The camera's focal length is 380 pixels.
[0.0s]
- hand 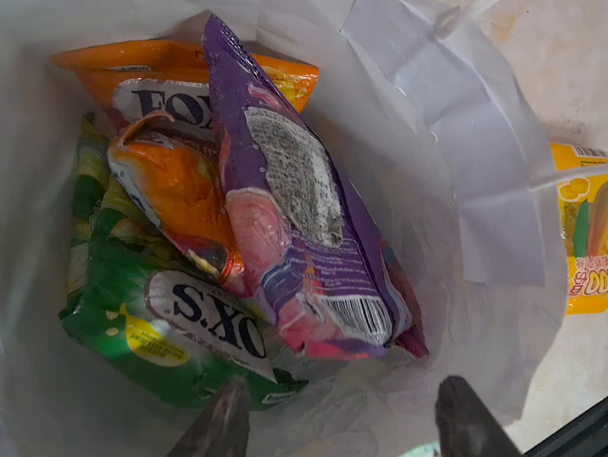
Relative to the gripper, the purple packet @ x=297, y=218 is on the left.
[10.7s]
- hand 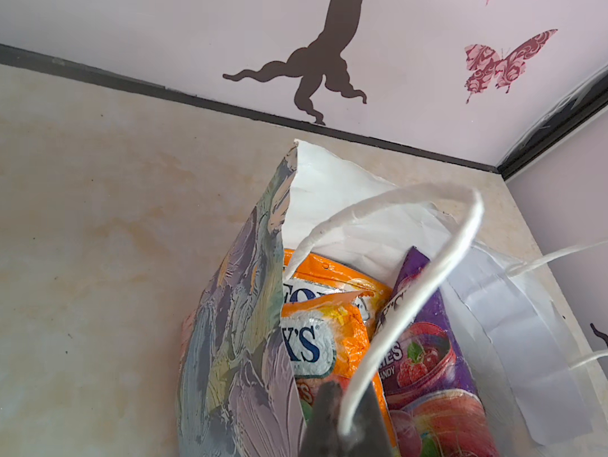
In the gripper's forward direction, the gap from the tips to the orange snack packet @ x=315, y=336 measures 10 cm.
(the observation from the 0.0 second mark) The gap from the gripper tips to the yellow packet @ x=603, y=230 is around 41 cm.
